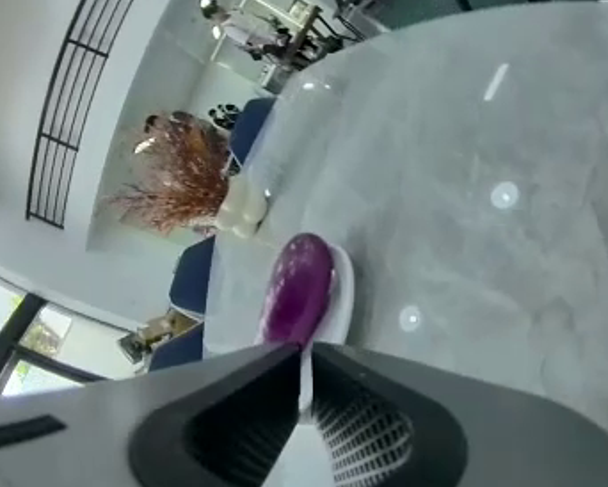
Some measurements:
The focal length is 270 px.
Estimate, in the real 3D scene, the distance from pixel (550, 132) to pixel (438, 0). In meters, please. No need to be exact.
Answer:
~2.24 m
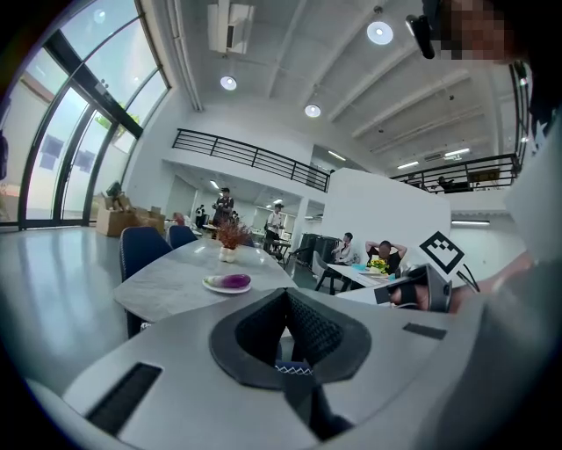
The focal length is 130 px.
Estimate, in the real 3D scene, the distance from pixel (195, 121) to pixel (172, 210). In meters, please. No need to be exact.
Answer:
~3.63 m
